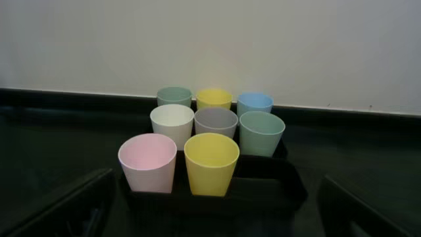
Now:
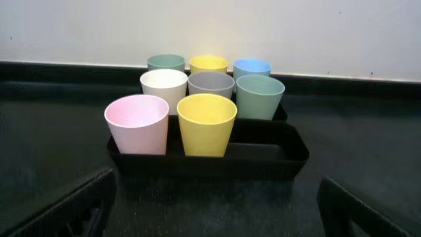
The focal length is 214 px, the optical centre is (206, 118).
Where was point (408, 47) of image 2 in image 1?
[404, 83]
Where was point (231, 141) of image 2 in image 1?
[233, 177]
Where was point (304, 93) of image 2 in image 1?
[306, 124]
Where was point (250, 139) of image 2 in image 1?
[252, 174]
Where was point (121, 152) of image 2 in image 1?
[132, 190]
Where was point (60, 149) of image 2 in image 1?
[74, 180]
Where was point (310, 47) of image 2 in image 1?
[310, 82]
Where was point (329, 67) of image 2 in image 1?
[329, 100]
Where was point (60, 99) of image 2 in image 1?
[74, 128]
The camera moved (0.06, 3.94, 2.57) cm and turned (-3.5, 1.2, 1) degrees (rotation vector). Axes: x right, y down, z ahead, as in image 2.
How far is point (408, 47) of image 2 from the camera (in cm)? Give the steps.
Match in image 1: (404, 83)
Lens distortion: small
Corrected for the turn = (404, 83) rotated by (3.5, -1.2, -1) degrees = (397, 67)
Shift in y = 67 - 47 = 20 px
Pixels from centre = 67 - 118 = -51 px
Depth = (focal length · move down - pixels from centre · move ahead) / shift = (214 · 3.94 - (-51) · 2.57) / 20 = (843.16 - (-131.07)) / 20 = 974.23 / 20 = 48.7 cm
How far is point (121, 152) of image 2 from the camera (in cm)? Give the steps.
Match in image 1: (132, 190)
Lens distortion: small
Corrected for the turn = (132, 190) rotated by (3.5, -1.2, -1) degrees = (130, 177)
Shift in y = 177 - 152 = 25 px
Pixels from centre = 177 - 118 = 59 px
Depth = (focal length · move down - pixels from centre · move ahead) / shift = (214 · 3.94 - 59 · 2.57) / 25 = (843.16 - 151.63) / 25 = 691.53 / 25 = 27.7 cm
